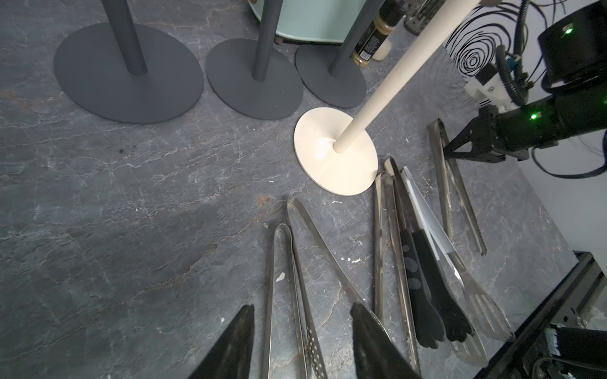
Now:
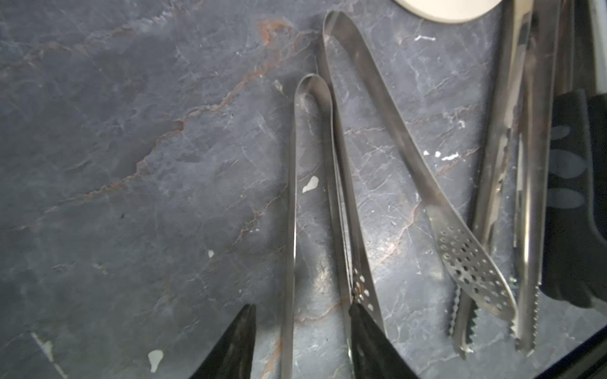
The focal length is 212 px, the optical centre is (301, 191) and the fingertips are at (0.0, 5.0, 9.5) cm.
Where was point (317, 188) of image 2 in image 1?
[284, 279]
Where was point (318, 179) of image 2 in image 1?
[285, 274]
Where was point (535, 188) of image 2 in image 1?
[402, 278]
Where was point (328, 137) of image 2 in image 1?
[290, 251]
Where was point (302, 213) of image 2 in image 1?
[275, 294]
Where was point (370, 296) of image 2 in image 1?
[317, 349]
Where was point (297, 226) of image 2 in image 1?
[273, 302]
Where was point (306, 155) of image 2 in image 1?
[278, 260]
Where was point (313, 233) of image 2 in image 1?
[282, 306]
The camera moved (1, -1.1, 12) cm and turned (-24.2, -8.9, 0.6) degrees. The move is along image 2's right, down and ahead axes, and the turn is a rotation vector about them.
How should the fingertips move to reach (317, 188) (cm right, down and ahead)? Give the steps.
Same point in image 1: (284, 279)
Lens distortion: small
With the camera's turn undone = (284, 279) rotated by (24.2, 8.9, -0.6) degrees = (318, 185)
Parallax in y = 185 - 188 = -3 px, too small to triangulate
Depth by eye ≈ 12.3 cm
Right of the camera = (x - centre x) · depth / focal length = (317 - 301) · 12.3 / 212 = 0.9 cm
Down from the camera = (y - centre y) · depth / focal length = (188 - 191) · 12.3 / 212 = -0.2 cm
From the fingertips = (right, down, depth) - fingertips = (0.9, -0.2, 12.3) - (0.0, 5.0, 9.5) = (0.9, -5.2, 2.8) cm
Between the fingers? no
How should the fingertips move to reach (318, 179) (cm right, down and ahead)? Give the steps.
Same point in image 1: (285, 274)
Lens distortion: small
With the camera's turn undone = (285, 274) rotated by (24.2, 8.9, -0.6) degrees = (319, 180)
Parallax in x = 319 - 318 = 1 px, too small to triangulate
Depth by eye ≈ 12.3 cm
Right of the camera = (x - centre x) · depth / focal length = (318 - 301) · 12.3 / 212 = 1.0 cm
Down from the camera = (y - centre y) · depth / focal length = (179 - 191) · 12.3 / 212 = -0.7 cm
From the fingertips = (right, down, depth) - fingertips = (1.0, -0.7, 12.3) - (0.0, 5.0, 9.5) = (1.0, -5.7, 2.8) cm
Between the fingers? no
